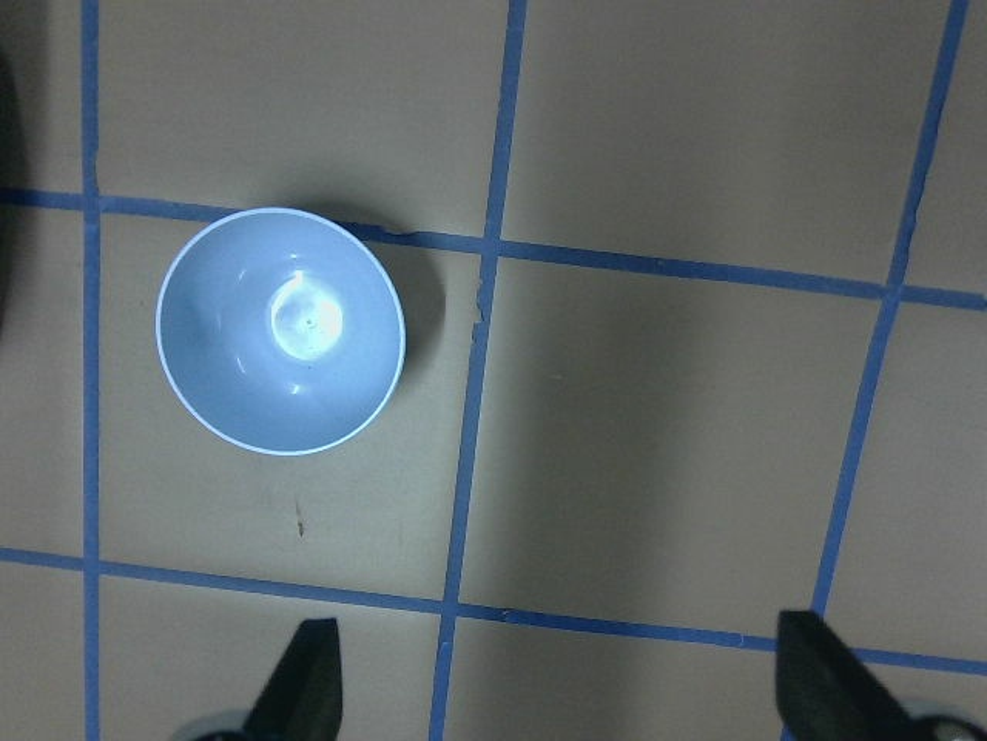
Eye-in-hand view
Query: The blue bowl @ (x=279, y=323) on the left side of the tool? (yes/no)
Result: yes
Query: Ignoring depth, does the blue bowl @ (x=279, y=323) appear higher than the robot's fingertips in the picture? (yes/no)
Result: Yes.
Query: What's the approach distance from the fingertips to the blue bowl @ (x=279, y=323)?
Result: 27.8 centimetres from the fingertips.
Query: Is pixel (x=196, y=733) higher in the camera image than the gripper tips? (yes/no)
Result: No.
